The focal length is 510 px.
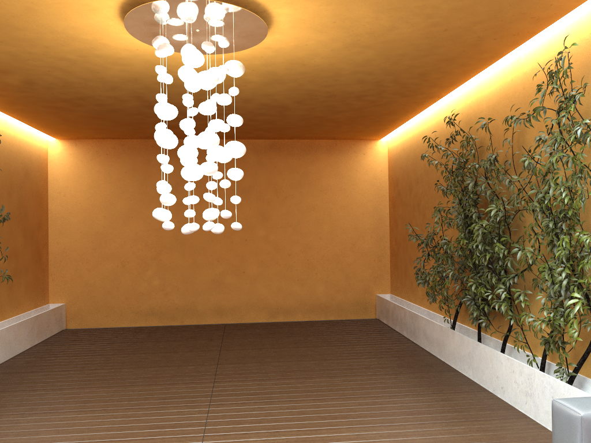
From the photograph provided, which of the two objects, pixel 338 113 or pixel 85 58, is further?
pixel 338 113

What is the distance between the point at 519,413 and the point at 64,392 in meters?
4.00

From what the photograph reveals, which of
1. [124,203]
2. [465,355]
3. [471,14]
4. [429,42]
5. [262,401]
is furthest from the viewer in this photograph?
[124,203]

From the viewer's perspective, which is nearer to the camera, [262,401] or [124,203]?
[262,401]

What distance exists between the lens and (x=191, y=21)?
3.49m

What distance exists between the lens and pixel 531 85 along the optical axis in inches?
170

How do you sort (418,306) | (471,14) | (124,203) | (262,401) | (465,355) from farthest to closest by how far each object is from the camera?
1. (124,203)
2. (418,306)
3. (465,355)
4. (262,401)
5. (471,14)

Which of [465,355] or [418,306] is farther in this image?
[418,306]

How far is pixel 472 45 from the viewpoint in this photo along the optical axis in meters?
4.24

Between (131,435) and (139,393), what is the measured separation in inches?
39.8

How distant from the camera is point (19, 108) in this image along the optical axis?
20.1 feet

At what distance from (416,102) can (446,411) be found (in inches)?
141

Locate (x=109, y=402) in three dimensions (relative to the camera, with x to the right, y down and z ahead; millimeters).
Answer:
(-1624, 1583, 4465)

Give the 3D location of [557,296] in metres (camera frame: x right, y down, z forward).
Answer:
(1.88, 0.54, 3.68)

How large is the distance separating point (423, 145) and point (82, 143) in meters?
5.28

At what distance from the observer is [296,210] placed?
27.8 ft

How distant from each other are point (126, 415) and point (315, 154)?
17.7 feet

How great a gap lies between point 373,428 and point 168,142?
8.29 ft

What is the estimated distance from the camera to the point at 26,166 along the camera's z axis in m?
7.29

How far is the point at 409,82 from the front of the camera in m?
5.27

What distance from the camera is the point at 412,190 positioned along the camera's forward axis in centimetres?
739

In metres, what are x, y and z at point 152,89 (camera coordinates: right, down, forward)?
(-1.50, -1.39, 5.37)

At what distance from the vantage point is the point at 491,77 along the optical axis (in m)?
5.02
